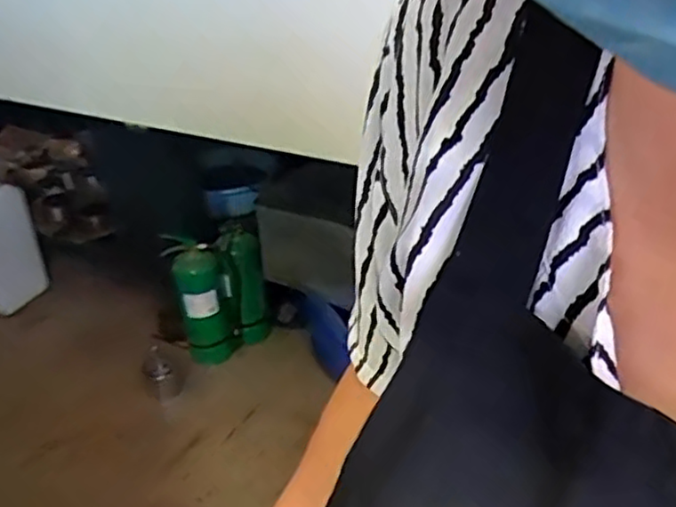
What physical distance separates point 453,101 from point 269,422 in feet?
4.874

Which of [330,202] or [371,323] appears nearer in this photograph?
[371,323]

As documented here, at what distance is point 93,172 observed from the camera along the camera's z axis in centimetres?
213.4

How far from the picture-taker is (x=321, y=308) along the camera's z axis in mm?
1676

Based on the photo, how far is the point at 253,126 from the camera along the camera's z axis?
3.697 feet

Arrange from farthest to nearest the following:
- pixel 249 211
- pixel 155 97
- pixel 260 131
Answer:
pixel 249 211, pixel 260 131, pixel 155 97

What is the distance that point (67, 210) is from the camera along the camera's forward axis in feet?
6.620

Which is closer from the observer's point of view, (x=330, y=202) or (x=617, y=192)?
(x=617, y=192)

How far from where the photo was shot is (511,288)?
0.220 meters

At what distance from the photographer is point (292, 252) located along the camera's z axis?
1.605 metres

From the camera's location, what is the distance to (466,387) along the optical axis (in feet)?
0.746

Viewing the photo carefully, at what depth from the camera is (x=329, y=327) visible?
1.670 m

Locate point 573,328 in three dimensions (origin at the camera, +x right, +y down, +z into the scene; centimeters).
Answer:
(7.3, 2.3, 21.7)

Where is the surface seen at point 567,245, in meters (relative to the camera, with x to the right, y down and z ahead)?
(0.071, -0.002, 0.215)

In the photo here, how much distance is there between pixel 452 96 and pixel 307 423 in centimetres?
146.8

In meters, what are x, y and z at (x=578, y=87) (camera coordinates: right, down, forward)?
(0.072, -0.050, 0.210)

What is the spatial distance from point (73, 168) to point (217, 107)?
1.265 meters

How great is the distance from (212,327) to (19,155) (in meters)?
0.879

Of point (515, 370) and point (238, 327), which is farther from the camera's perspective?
point (238, 327)

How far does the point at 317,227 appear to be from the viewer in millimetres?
1567

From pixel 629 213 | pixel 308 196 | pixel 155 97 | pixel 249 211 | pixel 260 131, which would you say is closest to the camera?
pixel 629 213

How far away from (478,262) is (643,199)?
0.054 meters

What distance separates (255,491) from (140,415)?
0.375m
